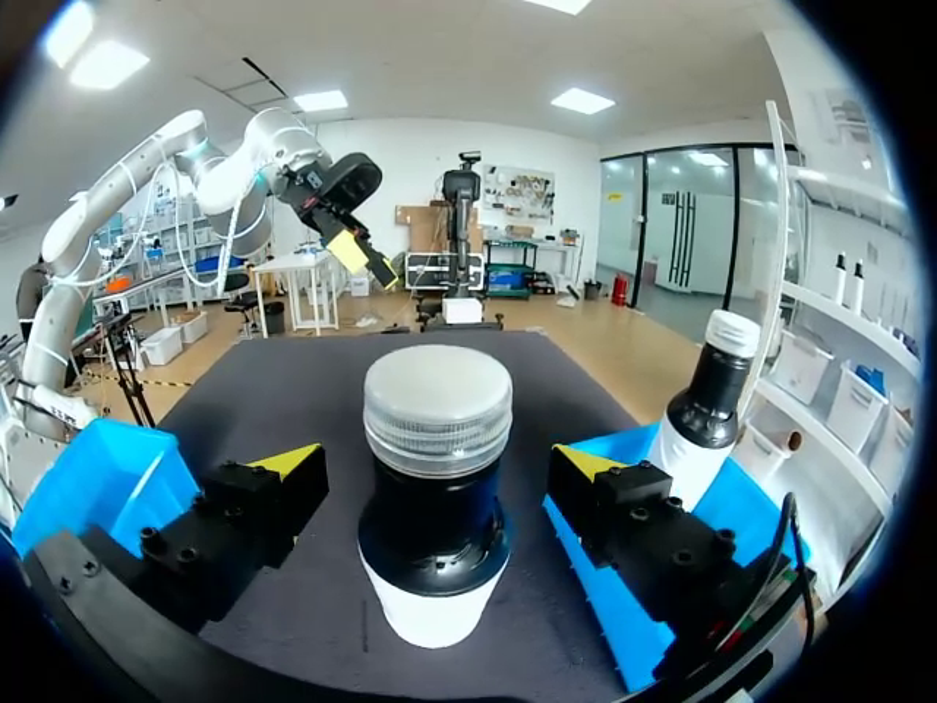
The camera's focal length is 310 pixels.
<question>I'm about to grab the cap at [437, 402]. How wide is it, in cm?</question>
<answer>Roughly 3.6 centimetres</answer>
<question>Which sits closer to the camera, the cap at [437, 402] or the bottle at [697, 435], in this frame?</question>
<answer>The cap</answer>
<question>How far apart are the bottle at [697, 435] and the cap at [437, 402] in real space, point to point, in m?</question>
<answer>Roughly 0.178 metres</answer>
